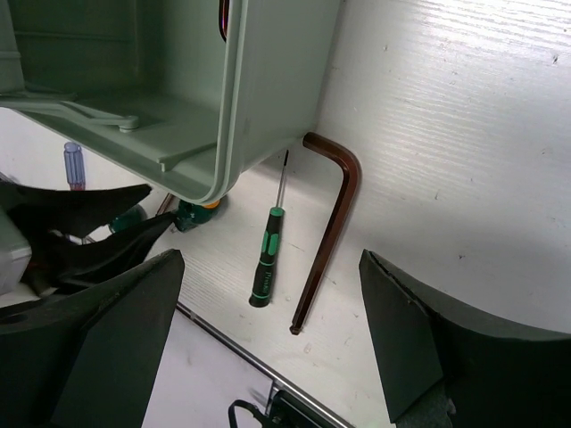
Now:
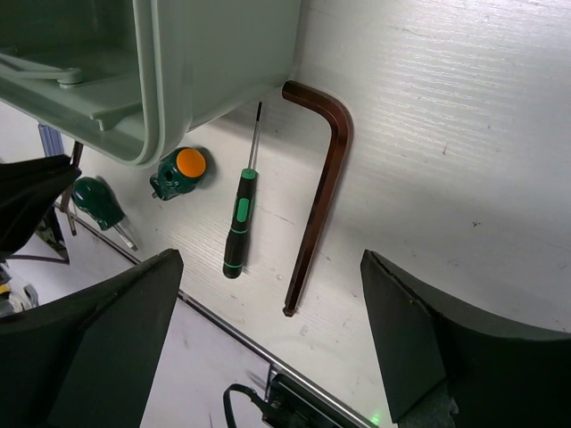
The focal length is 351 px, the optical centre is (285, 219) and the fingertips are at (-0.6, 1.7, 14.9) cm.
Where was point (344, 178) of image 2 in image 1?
[352, 214]
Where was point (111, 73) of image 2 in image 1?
[159, 119]
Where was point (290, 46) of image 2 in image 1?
[313, 107]
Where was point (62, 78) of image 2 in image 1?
[123, 125]
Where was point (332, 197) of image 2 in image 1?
[340, 231]
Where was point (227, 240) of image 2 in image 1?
[256, 272]
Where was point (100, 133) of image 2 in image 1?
[161, 173]
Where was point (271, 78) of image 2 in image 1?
[298, 131]
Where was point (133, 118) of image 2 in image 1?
[188, 161]
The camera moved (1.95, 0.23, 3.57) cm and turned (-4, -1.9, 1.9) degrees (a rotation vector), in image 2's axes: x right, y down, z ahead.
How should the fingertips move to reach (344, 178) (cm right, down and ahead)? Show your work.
Match in image 1: (352, 214)
Lens distortion: small
With the camera's turn undone = (352, 214) rotated by (4, 1.9, -1.9) degrees = (364, 187)
Parallax in x = 364 - 344 = 20 px
Pixels from centre = 364 - 285 = 79 px
Depth = (focal length × move right - pixels from centre × move ahead) / parallax = (351 × 1.95 - 79 × 3.57) / 20 = (684.45 - 282.03) / 20 = 402.42 / 20 = 20.1 cm
Right of the camera = (x - centre x) × depth / focal length = (344 - 285) × 20.1 / 351 = 3.4 cm
Down from the camera = (y - centre y) × depth / focal length = (178 - 219) × 20.1 / 351 = -2.3 cm
Offset = (right, down, depth) - fingertips = (3.4, -2.3, 20.1) - (-0.6, 1.7, 14.9) = (4.0, -4.0, 5.2) cm
Between the fingers? no
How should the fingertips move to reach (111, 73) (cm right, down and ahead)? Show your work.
Match in image 1: (159, 119)
Lens distortion: small
With the camera's turn undone = (159, 119) rotated by (4, 1.9, -1.9) degrees = (166, 97)
Parallax in x = 166 - 111 = 55 px
Pixels from centre = 166 - 285 = -119 px
Depth = (focal length × move right - pixels from centre × move ahead) / parallax = (351 × 1.95 - (-119) × 3.57) / 55 = (684.45 - (-424.83)) / 55 = 1109.28 / 55 = 20.2 cm
Right of the camera = (x - centre x) × depth / focal length = (111 - 285) × 20.2 / 351 = -10.0 cm
Down from the camera = (y - centre y) × depth / focal length = (73 - 219) × 20.2 / 351 = -8.4 cm
Offset = (right, down, depth) - fingertips = (-10.0, -8.4, 20.2) - (-0.6, 1.7, 14.9) = (-9.4, -10.1, 5.3) cm
Between the fingers? no
